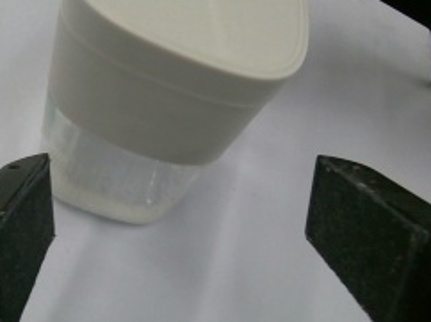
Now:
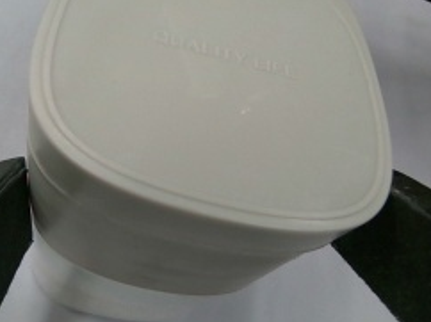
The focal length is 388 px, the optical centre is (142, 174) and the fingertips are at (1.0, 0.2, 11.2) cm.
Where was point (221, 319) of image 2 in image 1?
[198, 224]
